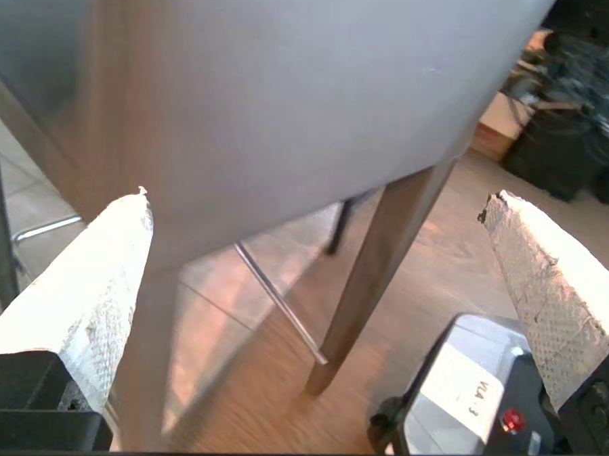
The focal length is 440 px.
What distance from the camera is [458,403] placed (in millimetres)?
547

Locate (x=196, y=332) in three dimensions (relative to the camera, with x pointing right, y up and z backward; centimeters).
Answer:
(-20.6, -19.9, -82.0)

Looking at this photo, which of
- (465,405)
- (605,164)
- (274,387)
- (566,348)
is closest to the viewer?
(566,348)

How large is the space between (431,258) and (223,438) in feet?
2.378

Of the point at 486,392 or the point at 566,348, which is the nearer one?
the point at 566,348

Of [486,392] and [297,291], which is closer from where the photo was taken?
[486,392]

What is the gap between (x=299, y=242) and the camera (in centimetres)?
108.5

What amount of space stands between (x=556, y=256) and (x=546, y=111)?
1.468m

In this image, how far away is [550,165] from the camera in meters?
1.408

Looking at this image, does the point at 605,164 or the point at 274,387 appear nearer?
the point at 274,387

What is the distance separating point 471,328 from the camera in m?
0.640

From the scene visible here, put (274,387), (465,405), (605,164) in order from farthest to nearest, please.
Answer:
(605,164) > (274,387) > (465,405)

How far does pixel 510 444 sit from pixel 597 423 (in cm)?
53.3

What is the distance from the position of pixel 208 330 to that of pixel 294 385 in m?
0.193

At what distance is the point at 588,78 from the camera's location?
1.346 m

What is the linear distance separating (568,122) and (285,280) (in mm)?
999

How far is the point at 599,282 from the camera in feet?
0.321

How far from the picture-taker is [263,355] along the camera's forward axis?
82.7 centimetres

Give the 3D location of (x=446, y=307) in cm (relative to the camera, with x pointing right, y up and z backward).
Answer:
(33.5, -18.9, -105.2)

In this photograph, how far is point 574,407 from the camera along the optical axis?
0.093 meters

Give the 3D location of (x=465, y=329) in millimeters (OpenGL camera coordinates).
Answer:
(231, -146, -637)

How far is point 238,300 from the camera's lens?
0.906m

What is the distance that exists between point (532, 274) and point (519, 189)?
4.971ft
